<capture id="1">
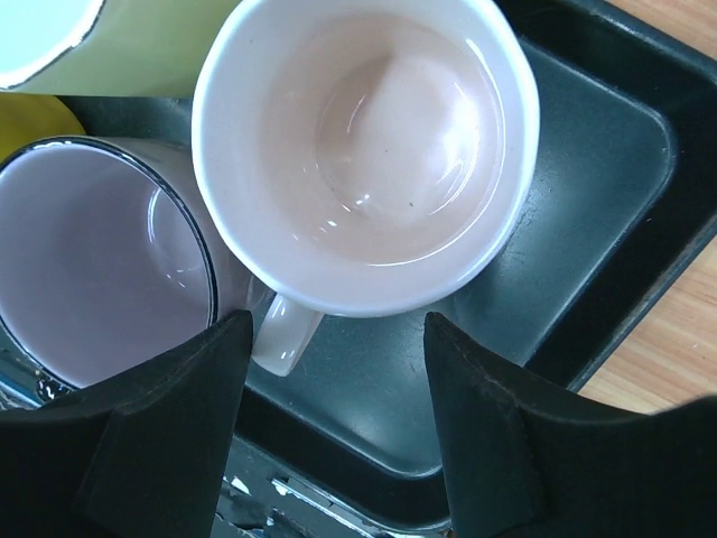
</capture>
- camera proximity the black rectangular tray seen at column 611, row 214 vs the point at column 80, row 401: the point at column 80, row 401
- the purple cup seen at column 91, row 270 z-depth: 0.171 m
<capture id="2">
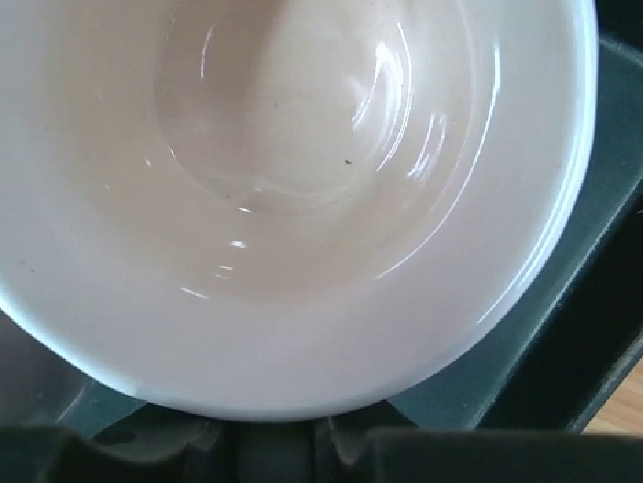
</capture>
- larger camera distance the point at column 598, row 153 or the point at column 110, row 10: the point at column 598, row 153
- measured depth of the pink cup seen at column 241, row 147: 0.138 m
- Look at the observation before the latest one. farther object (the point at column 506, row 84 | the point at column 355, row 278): the point at column 355, row 278
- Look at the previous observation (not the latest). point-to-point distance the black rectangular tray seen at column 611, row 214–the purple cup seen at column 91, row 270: 0.212 m
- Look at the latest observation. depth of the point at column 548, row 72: 0.077 m
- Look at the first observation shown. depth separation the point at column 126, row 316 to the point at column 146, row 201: 0.027 m
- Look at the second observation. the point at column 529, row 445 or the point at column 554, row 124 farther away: the point at column 554, row 124
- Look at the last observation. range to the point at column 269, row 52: 0.136 m
